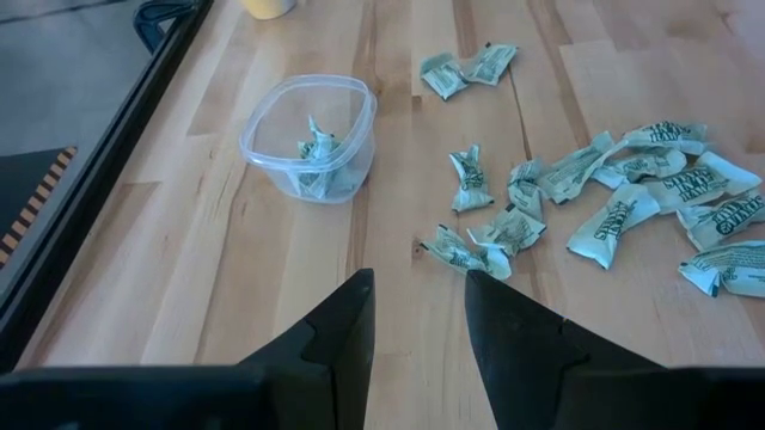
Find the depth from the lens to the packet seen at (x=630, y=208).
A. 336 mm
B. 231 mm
B.

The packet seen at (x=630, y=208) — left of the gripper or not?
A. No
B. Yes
A.

